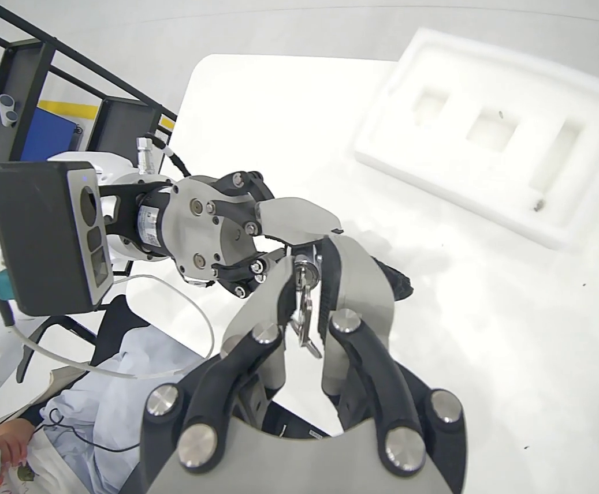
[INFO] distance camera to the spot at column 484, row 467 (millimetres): 330
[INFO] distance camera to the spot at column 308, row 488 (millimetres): 49
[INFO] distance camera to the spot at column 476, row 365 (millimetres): 352
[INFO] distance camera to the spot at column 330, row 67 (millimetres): 494
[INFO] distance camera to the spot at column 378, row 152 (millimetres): 399
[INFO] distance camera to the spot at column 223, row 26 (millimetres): 1426
